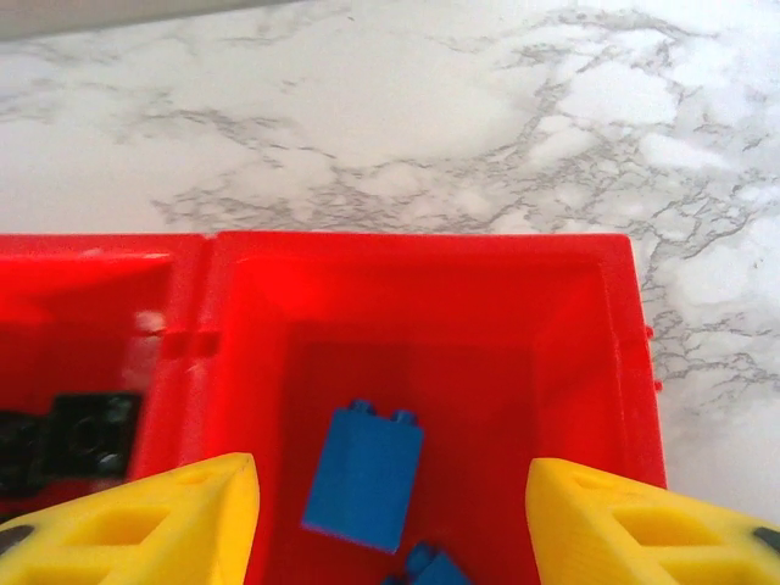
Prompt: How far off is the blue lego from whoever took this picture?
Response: 15.5cm

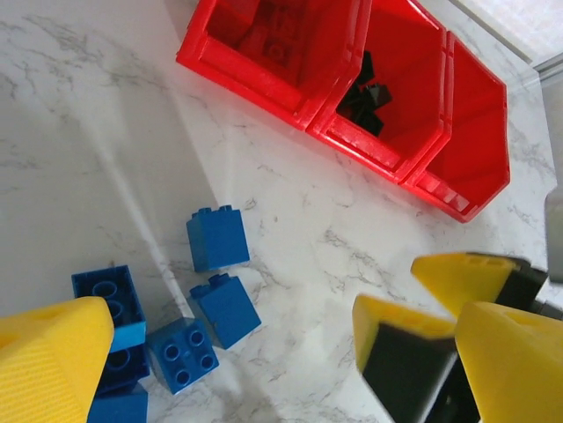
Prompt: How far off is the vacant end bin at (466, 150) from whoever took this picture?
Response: 43.1cm

